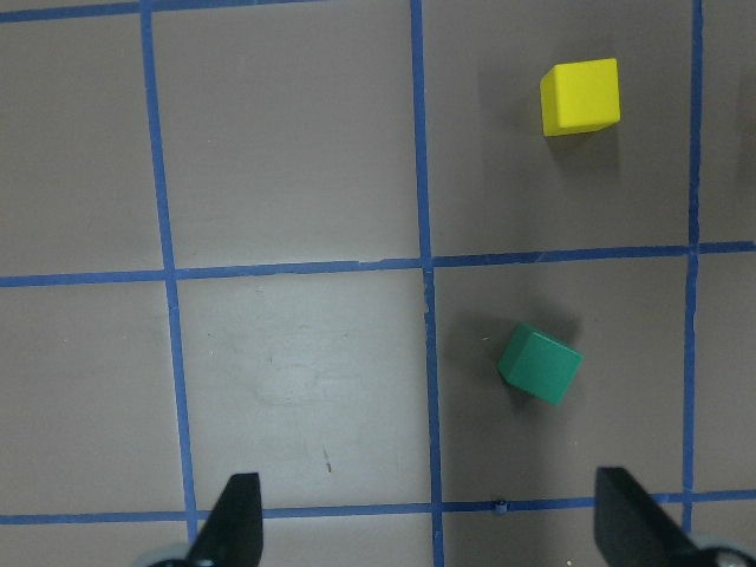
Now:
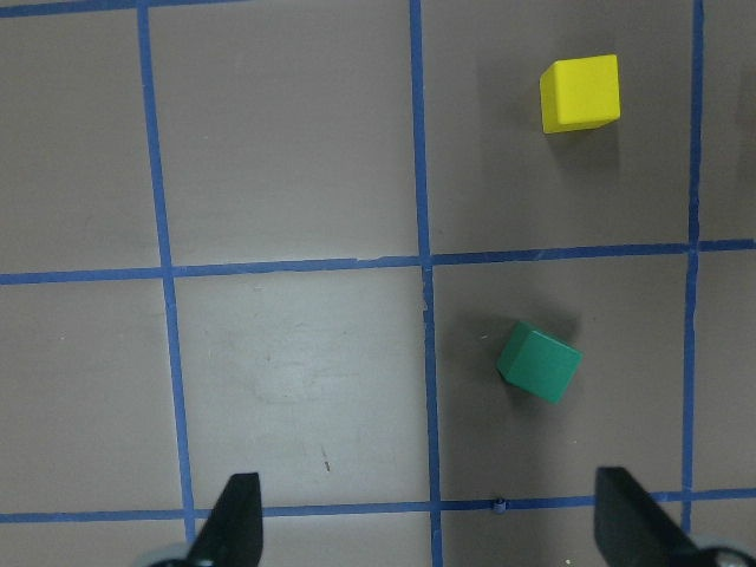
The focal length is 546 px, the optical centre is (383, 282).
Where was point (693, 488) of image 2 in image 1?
[694, 489]
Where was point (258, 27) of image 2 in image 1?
[260, 31]
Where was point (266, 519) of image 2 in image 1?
[267, 520]
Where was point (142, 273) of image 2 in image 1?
[145, 275]
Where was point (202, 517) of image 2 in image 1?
[203, 519]
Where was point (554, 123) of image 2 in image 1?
[554, 126]
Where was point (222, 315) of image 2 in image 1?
[224, 318]
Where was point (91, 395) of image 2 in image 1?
[94, 397]
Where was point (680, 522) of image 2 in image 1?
[681, 523]
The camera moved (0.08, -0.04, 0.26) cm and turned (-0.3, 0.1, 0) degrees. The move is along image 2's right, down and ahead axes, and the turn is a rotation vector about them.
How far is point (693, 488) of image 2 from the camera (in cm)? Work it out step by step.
Same point in image 1: (694, 489)
Lens distortion: small
With the camera's turn undone = (694, 489) rotated by (0.3, -0.1, 0) degrees = (692, 486)
Shift in y = 486 − 488 = -2 px, too small to triangulate
Estimated depth ≈ 52.2 cm
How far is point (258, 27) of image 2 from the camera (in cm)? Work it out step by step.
Same point in image 1: (260, 31)
Lens distortion: small
With the camera's turn undone = (260, 31) rotated by (0.3, -0.1, 0) degrees = (259, 27)
Shift in x = 259 − 258 = 1 px, too small to triangulate
Estimated depth ≈ 47.9 cm
